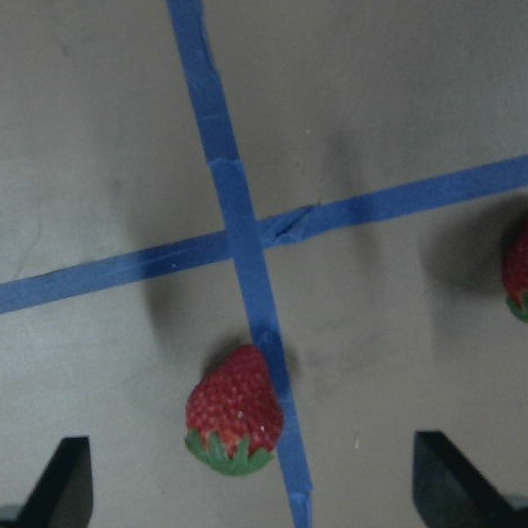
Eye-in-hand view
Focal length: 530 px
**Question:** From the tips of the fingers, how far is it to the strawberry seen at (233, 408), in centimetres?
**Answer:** Approximately 1.2 centimetres.

